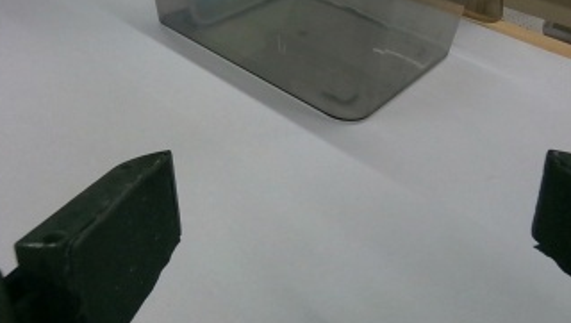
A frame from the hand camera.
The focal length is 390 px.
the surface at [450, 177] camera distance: 22.4 cm
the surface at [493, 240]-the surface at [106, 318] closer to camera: the surface at [106, 318]
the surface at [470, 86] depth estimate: 29.9 cm
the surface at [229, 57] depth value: 30.6 cm
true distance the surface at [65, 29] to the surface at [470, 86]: 34.0 cm
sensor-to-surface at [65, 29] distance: 33.6 cm
